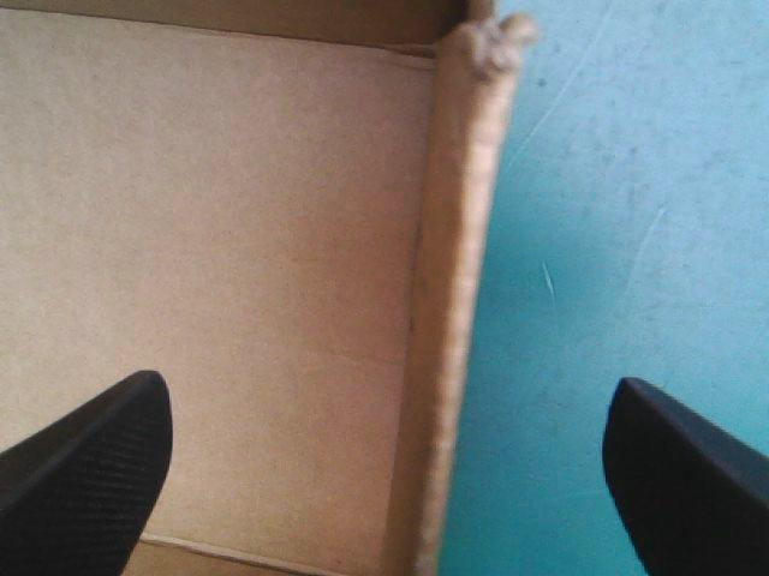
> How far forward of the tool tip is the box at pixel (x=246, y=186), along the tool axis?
74 mm
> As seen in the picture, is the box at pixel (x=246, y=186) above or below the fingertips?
Above
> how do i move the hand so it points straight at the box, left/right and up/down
Left 43 mm, up 30 mm
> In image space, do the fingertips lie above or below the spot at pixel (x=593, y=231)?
Below
